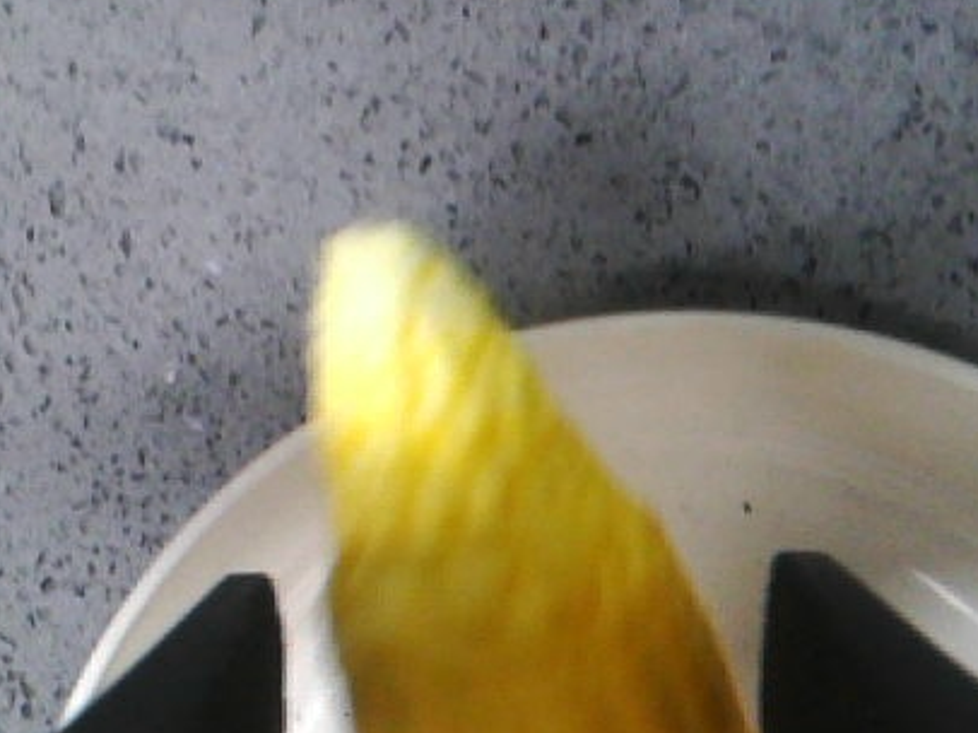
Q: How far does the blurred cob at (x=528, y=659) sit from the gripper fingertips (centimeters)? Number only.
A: 1.6
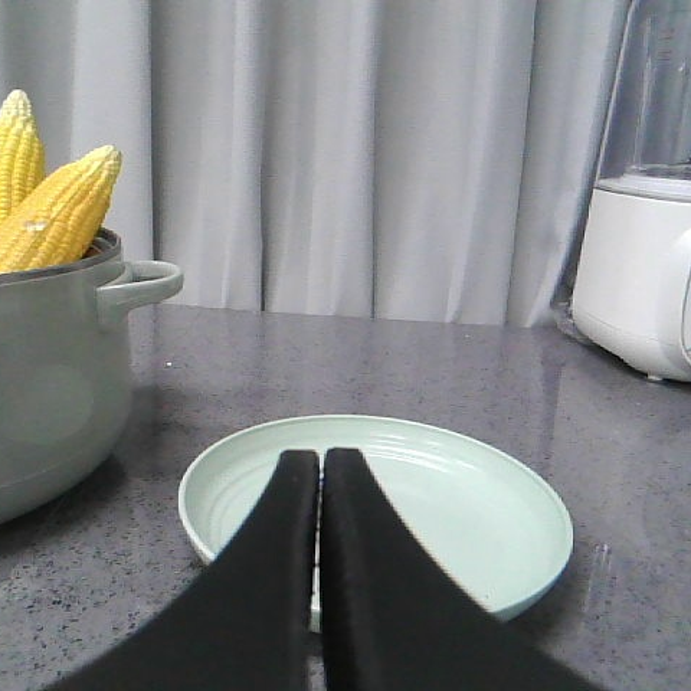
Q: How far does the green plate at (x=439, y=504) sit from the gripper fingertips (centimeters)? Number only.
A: 29.9
